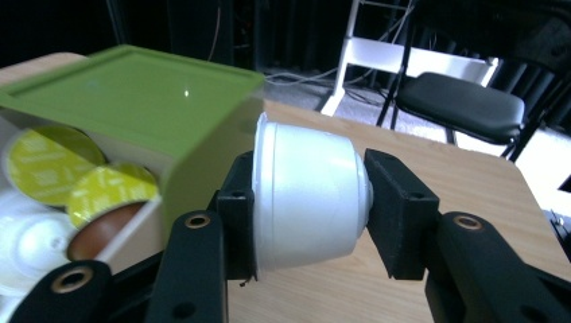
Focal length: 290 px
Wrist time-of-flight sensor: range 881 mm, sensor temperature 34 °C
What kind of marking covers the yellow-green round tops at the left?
A repeating pale printed pattern

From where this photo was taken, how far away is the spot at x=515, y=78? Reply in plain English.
The spot at x=515, y=78 appears at a camera distance of 1.795m.

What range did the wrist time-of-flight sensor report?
The sensor reported a range of 881 mm.

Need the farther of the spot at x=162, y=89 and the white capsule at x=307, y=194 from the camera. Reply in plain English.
Given the spot at x=162, y=89 and the white capsule at x=307, y=194, the farther one from the lens is the spot at x=162, y=89.

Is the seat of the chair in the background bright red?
No, the chair's seat is black.

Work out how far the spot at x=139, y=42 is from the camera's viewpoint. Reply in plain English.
From the lens, the spot at x=139, y=42 is about 1.411m away.

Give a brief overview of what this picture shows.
A black gripper holds a small white cup-shaped capsule above a light wooden table. To the left is a container with a green top and several capsules, some with yellow-green covers. A dark chair and a white metal frame stand in the background.

